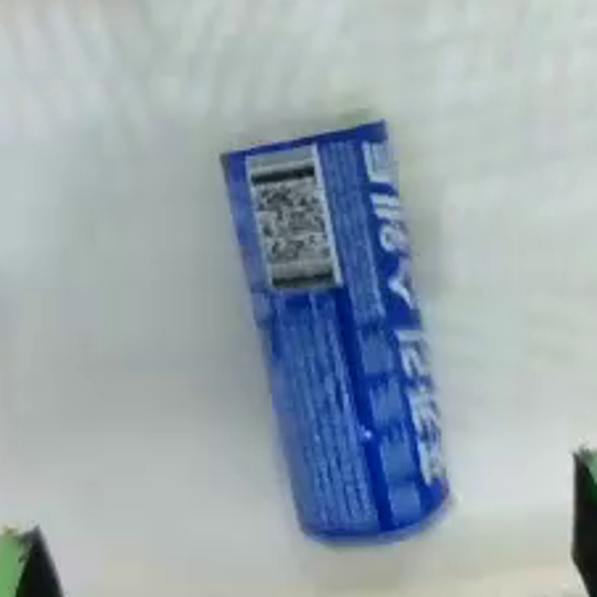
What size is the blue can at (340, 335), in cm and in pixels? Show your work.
Real size ≈ 13.7 cm
Edge pixels: (304, 137), (378, 540)
Size in the image = √((378 − 304)² + (540 − 137)²) = 410 px
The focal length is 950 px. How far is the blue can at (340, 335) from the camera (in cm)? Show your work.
Depth = focal length × real size / size in the image = 950 × 13.7 / 410 = 31.7 cm
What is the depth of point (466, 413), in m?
0.334
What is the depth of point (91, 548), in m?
0.331
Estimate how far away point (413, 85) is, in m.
0.314
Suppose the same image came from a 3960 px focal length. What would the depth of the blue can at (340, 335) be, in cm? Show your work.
Depth = focal length × real size / size in the image = 3960 × 13.7 / 410 = 132.3 cm
